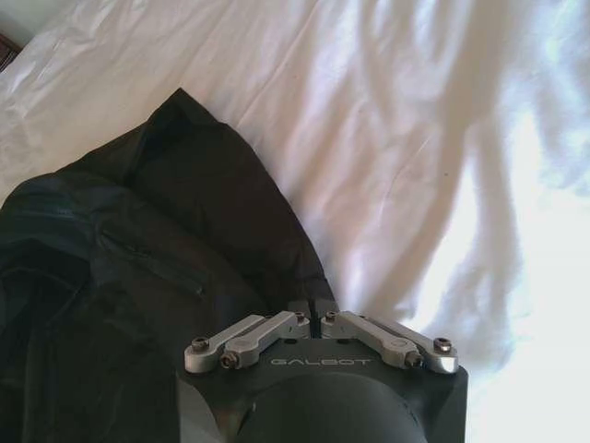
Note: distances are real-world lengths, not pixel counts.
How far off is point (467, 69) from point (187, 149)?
287mm

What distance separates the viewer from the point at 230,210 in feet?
1.09

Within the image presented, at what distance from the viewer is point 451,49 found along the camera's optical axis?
29.7 centimetres

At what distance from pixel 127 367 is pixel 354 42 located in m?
0.38

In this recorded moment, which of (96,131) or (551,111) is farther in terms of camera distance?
(96,131)

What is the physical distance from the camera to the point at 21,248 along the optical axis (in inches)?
15.45

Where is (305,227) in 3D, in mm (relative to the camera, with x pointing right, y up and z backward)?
(13, -3, -302)

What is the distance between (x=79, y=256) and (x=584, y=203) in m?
0.46

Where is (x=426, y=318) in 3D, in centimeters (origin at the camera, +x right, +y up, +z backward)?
(8.5, -5.9, -22.6)

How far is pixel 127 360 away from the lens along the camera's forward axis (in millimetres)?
337

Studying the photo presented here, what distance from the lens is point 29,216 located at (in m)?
0.40

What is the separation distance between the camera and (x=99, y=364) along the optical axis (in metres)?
0.36

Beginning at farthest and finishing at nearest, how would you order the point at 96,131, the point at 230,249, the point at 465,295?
the point at 96,131
the point at 230,249
the point at 465,295

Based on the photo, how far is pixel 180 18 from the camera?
60.0 cm

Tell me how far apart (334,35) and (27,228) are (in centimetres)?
39.4

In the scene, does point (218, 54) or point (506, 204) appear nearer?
point (506, 204)

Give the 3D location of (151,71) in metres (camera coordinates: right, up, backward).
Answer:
(-0.226, 0.249, -0.586)

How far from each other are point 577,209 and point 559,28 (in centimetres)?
14.1

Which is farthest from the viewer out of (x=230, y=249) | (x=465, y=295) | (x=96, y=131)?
(x=96, y=131)

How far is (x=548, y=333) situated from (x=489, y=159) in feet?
0.38

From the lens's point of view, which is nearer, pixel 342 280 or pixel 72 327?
pixel 342 280

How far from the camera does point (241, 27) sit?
48.1cm

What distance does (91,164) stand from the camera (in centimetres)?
44.5
